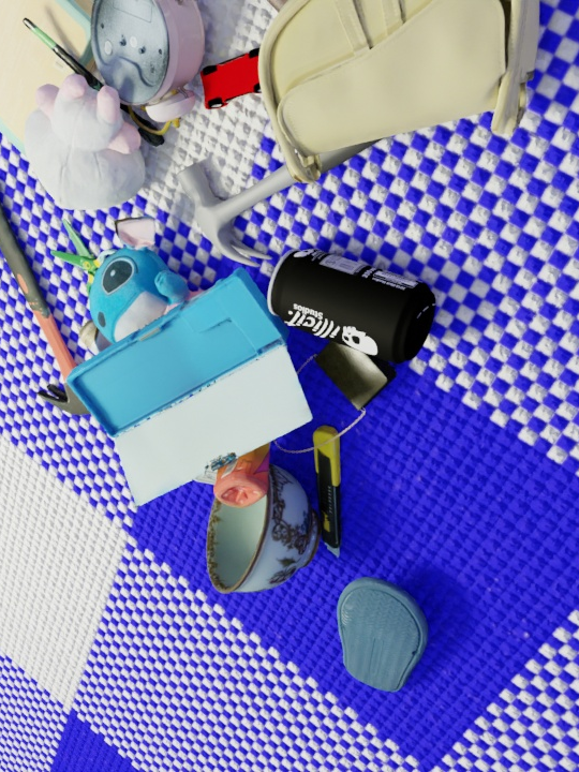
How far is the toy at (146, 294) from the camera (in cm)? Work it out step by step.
Endpoints: (81, 341), (182, 277)
Real size: about 13.3 cm
Size in the image = sqrt((182 - 81)^2 + (341 - 277)^2) = 120 px
Focal length: about 980 px
Depth = focal length * real size / size in the image = 980 * 13.3 / 120 = 108.6 cm
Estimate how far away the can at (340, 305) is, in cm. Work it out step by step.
Endpoints: (272, 275), (429, 332)
Real size: about 16.2 cm
Size in the image = sqrt((429 - 272)^2 + (332 - 275)^2) = 167 px
Depth = focal length * real size / size in the image = 980 * 16.2 / 167 = 95.1 cm
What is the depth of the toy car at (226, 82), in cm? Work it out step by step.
Endpoints: (259, 49), (205, 107)
Real size: about 7.6 cm
Size in the image = sqrt((259 - 205)^2 + (107 - 49)^2) = 79 px
Depth = focal length * real size / size in the image = 980 * 7.6 / 79 = 94.3 cm
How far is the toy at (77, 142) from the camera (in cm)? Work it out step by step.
Endpoints: (77, 74), (77, 210)
Real size: about 14.2 cm
Size in the image = 210 - 74 = 136 px
Depth = focal length * real size / size in the image = 980 * 14.2 / 136 = 102.3 cm
